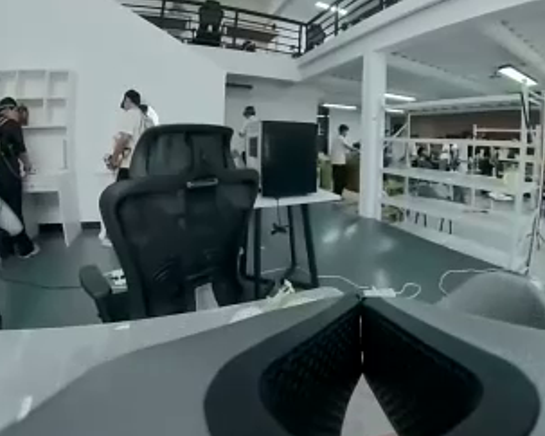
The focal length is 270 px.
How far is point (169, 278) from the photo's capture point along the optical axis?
36.24 inches

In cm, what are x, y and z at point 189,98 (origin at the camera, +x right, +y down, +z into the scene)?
(-106.1, -139.0, 318.4)

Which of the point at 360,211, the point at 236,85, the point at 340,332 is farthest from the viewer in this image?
the point at 236,85

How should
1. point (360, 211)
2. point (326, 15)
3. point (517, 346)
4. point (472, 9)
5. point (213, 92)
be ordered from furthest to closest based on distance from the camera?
1. point (326, 15)
2. point (360, 211)
3. point (213, 92)
4. point (472, 9)
5. point (517, 346)

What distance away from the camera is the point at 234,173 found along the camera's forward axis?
2.997 ft

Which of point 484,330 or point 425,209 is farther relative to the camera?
point 425,209

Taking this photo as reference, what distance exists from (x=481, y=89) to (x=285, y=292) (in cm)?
567.8

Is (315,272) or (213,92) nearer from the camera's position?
(315,272)

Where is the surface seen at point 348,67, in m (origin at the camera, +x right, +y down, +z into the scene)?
(1.161, -2.531, 3.987)

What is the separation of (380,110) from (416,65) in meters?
1.477

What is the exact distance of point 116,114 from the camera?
115.83 inches

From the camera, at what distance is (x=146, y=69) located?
2914 millimetres

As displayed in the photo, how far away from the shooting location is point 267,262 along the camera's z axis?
2583 millimetres

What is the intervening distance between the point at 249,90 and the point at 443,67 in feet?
12.583

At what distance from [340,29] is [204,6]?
262.2 centimetres

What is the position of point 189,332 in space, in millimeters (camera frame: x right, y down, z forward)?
(-185, 246, 607)

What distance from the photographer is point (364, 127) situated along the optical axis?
339.6 cm

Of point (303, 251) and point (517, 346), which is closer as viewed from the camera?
point (517, 346)

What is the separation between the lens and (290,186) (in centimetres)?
172.6

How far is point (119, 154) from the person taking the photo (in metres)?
2.797

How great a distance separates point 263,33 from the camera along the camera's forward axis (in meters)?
4.720

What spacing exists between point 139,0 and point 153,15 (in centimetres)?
42.6

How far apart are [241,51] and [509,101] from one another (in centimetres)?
463.3
